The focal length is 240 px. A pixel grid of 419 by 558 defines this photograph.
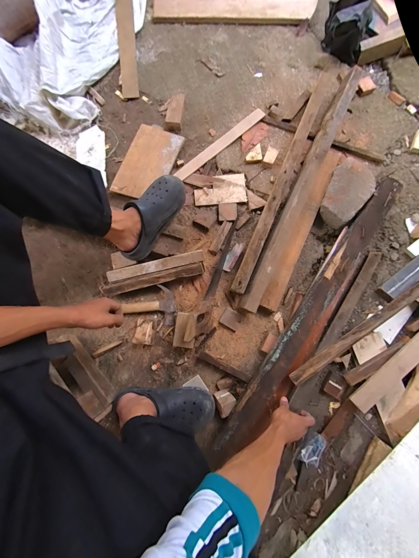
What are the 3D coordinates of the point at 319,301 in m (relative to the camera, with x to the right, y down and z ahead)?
(0.311, 0.064, 0.666)

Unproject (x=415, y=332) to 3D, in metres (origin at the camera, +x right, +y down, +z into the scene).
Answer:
(0.593, 0.153, 0.680)

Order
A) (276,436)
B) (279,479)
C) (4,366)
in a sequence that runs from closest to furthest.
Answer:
(4,366) → (276,436) → (279,479)

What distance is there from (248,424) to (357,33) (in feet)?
4.413

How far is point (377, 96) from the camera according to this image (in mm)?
877

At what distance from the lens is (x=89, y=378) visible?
63.6cm

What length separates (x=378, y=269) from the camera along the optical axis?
0.763 m

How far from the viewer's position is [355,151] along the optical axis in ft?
2.682

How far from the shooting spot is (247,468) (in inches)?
14.28

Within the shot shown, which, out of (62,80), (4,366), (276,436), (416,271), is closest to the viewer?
(4,366)

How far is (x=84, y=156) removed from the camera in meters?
0.849

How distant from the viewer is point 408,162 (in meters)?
0.829

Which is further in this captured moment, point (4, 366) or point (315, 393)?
point (315, 393)

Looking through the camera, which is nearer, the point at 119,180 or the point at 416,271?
the point at 416,271

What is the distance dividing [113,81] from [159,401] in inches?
44.16

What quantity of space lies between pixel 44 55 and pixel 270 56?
0.790 meters

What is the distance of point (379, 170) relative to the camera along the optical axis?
82.8 centimetres

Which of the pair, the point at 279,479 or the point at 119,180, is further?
the point at 119,180

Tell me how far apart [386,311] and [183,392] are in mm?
603

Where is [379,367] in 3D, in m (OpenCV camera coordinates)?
(0.468, 0.244, 0.652)

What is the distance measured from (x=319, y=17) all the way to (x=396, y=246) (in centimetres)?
96.8

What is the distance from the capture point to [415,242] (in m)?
0.756

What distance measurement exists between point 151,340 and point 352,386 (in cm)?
59.3
